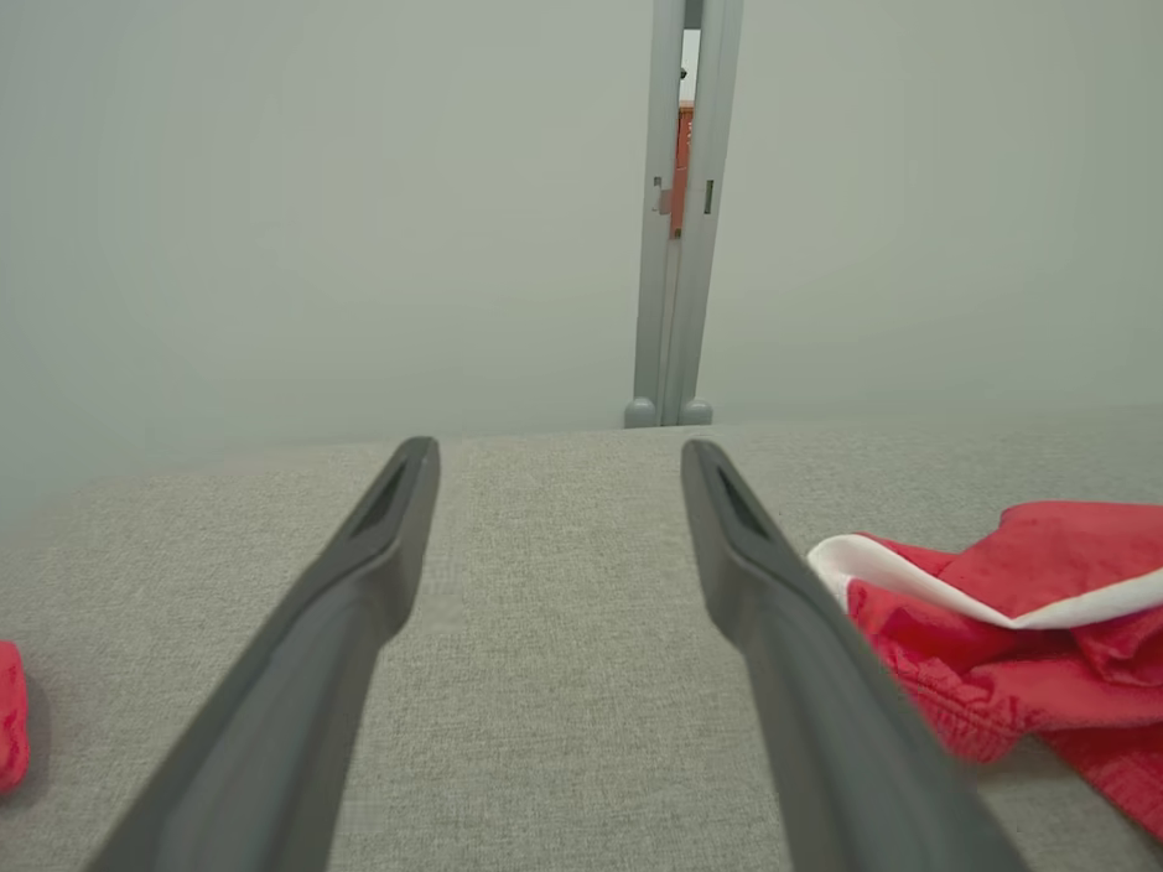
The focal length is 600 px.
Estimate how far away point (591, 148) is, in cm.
61.5
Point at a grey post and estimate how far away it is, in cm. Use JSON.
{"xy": [678, 247], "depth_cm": 66.9}
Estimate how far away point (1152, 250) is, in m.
0.69
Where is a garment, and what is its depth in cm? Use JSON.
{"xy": [1111, 644], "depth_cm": 19.5}
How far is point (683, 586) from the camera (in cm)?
28.7
